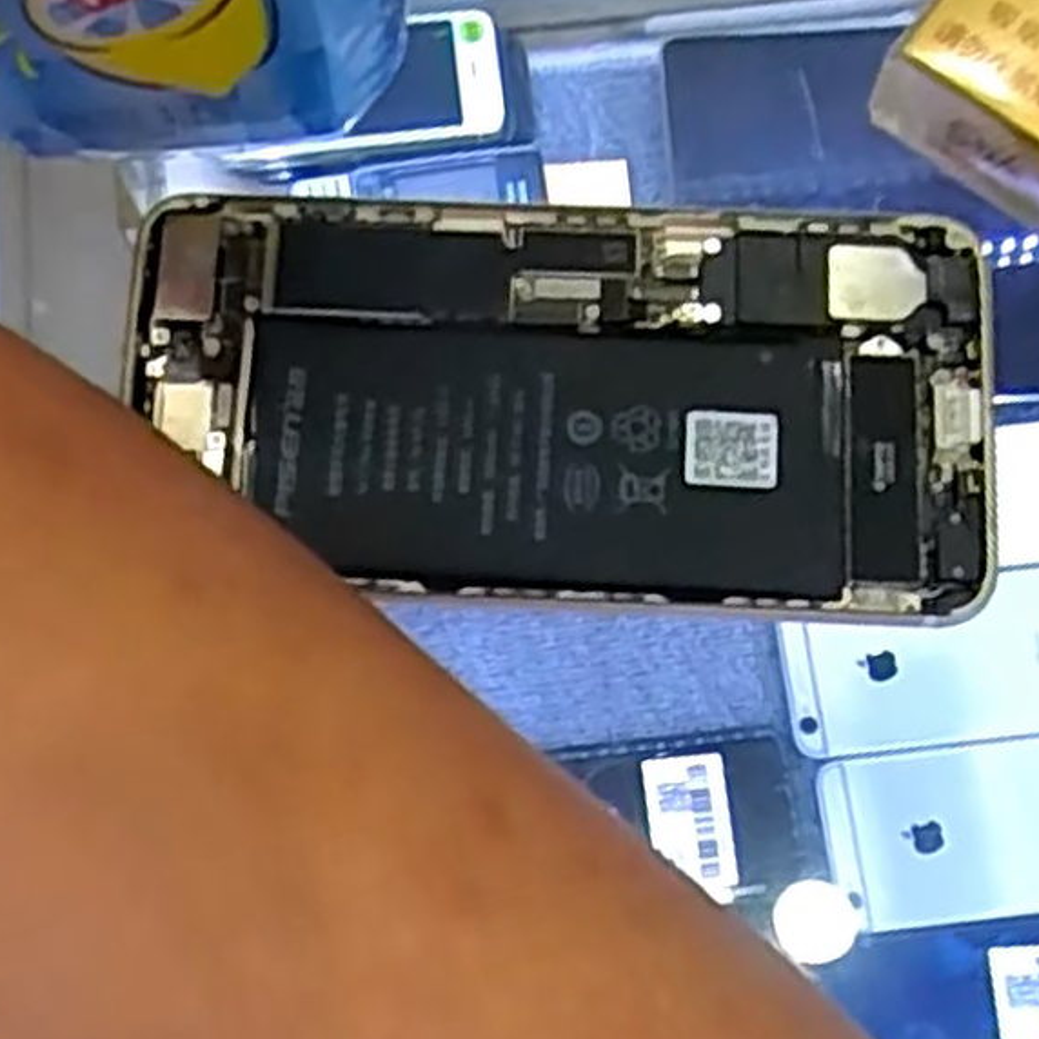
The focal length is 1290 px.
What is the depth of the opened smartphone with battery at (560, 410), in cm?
23.5
